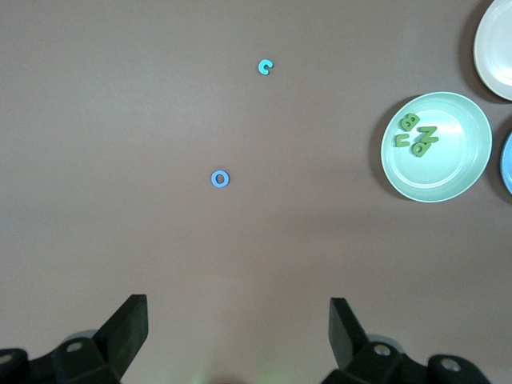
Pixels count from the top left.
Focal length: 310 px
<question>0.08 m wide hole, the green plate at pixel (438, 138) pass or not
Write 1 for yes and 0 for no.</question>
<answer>0</answer>
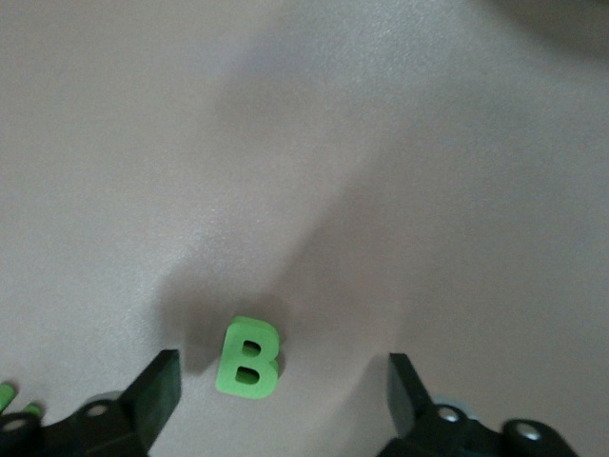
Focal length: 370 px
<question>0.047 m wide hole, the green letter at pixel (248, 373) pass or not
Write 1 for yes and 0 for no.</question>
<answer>1</answer>
